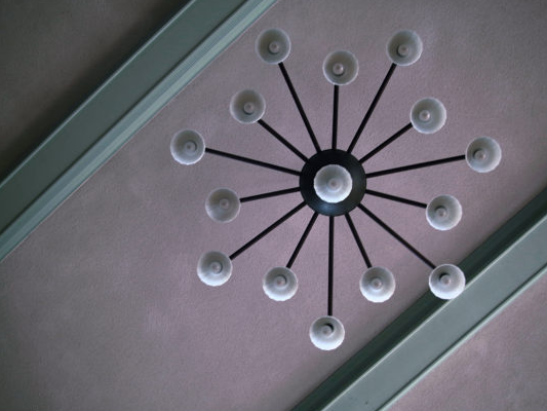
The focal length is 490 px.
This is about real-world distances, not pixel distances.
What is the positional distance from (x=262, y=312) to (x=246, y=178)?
88 cm

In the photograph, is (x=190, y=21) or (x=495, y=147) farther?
(x=190, y=21)

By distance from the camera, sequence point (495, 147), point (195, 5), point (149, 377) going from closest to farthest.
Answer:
point (495, 147), point (195, 5), point (149, 377)

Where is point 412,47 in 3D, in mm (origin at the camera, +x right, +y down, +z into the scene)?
(586, -667, 2089)

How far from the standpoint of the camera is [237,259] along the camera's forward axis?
3194 millimetres

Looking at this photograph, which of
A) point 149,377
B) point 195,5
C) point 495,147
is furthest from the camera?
point 149,377

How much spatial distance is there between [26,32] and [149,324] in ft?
6.24

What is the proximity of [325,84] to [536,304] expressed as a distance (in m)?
1.89

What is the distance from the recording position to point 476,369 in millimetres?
3152

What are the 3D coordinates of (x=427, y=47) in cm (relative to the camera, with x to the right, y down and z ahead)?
(90, -92, 289)

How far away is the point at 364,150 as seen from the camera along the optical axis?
306cm

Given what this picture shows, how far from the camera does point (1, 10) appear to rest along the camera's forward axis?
9.11 feet

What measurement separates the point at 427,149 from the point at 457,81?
1.41ft

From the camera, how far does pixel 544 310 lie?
10.1ft

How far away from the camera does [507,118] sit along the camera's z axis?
2970 mm

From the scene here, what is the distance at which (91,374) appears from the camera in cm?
328

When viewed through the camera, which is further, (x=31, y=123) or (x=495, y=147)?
(x=31, y=123)

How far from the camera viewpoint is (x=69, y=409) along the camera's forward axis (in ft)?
10.9

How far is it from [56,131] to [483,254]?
269 centimetres

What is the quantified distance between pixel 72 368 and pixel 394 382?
6.86 feet

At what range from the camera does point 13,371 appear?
128 inches

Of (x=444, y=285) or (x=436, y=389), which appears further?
(x=436, y=389)

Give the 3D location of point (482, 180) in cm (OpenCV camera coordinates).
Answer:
(129, -15, 304)
